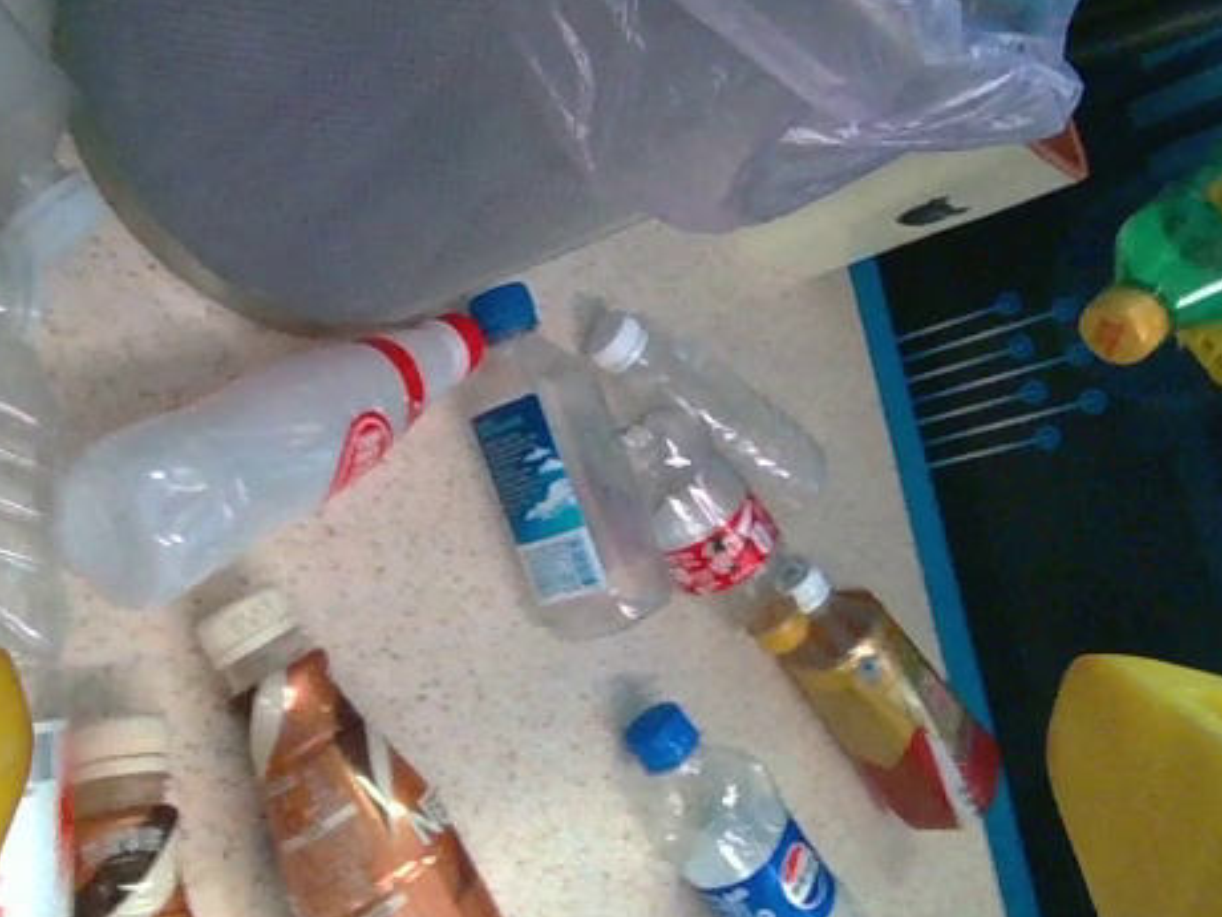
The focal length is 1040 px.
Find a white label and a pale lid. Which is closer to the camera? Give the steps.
White label: pixel (27, 899), depth ≈ 24.9 cm
Pale lid: pixel (251, 620), depth ≈ 34.9 cm
Comparison: 24.9 < 34.9
Closer: white label
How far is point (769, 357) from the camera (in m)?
0.710
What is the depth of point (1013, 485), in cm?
80.2
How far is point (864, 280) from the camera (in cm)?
87.3
